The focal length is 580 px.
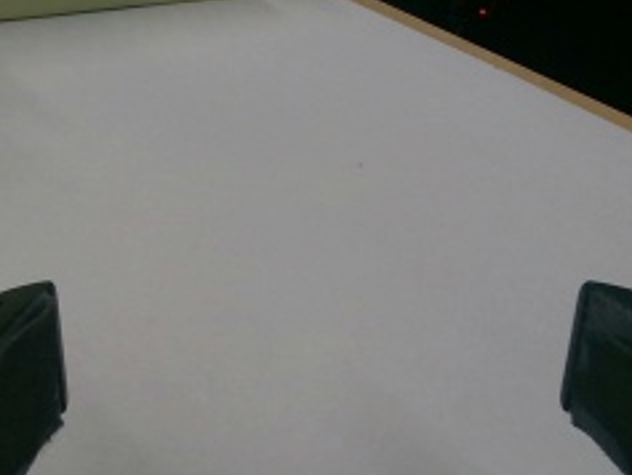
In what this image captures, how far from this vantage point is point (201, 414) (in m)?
0.158

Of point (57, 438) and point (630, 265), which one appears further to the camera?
point (630, 265)

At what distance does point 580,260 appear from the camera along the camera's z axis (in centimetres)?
27.1

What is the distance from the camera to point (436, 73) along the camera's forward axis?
1.360 ft

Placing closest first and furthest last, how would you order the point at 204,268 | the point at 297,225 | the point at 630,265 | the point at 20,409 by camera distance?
1. the point at 20,409
2. the point at 204,268
3. the point at 297,225
4. the point at 630,265

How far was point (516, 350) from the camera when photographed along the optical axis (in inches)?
8.36

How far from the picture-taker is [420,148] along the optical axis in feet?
1.048

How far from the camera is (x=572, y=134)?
0.383 metres

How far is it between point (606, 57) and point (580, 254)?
1.669m

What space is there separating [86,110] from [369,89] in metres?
0.173

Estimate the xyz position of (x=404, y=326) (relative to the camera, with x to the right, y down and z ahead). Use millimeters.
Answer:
(31, 32, 207)

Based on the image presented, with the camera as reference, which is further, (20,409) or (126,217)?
(126,217)

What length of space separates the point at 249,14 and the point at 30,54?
0.562 feet

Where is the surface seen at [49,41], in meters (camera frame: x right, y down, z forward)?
(-0.149, -0.109, 0.316)

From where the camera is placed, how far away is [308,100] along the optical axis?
334 mm

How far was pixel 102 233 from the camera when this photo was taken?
20.5 centimetres

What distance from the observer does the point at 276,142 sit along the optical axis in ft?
0.944

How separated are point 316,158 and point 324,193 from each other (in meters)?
0.029

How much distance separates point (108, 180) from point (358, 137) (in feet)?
0.449

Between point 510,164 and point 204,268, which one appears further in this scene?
point 510,164

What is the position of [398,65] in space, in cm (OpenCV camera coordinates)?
(5.5, -11.7, 41.0)

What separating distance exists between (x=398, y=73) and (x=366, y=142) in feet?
0.360

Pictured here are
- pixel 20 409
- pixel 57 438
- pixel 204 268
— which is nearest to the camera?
pixel 20 409
